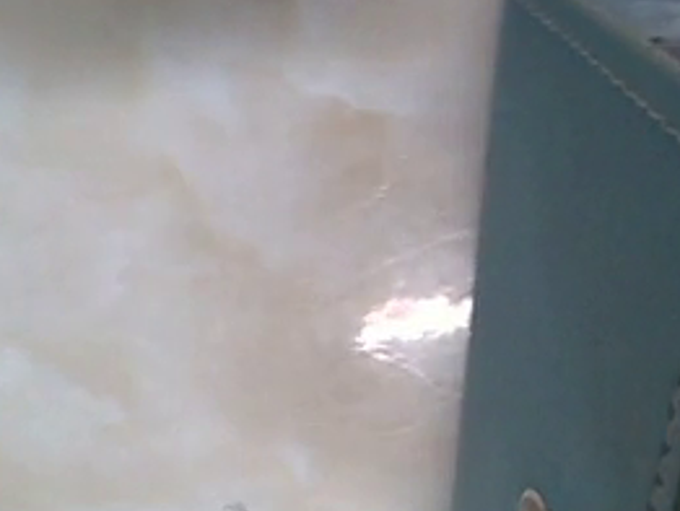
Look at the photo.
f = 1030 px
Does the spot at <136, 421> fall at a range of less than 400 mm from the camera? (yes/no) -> yes
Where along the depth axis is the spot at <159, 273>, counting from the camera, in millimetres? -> 161 mm
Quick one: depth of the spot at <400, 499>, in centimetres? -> 17.3 cm
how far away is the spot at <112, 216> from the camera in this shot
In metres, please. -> 0.158 m
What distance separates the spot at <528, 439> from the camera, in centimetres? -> 11.7 cm
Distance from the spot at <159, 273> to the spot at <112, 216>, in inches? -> 0.4 in
